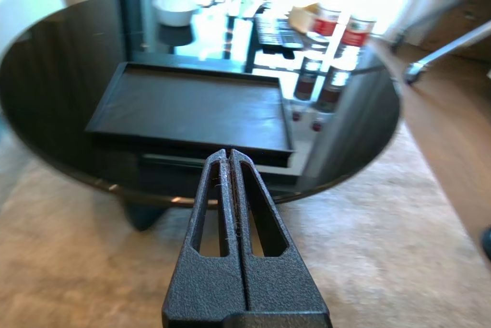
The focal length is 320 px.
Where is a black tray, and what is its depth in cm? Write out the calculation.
Position in the image: (180, 112)
Edges: (99, 103), (289, 122)
Size in the image = √((289 − 99)² + (122 − 103)²) = 191 px
Physical size ≈ 36.1 cm
Depth = focal length × physical size ÷ size in the image = 320 × 36.1 ÷ 191 = 60.5 cm
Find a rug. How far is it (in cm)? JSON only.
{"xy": [65, 276], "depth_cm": 83.1}
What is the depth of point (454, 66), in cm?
176.6
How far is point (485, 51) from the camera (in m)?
1.777
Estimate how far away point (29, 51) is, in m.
0.743
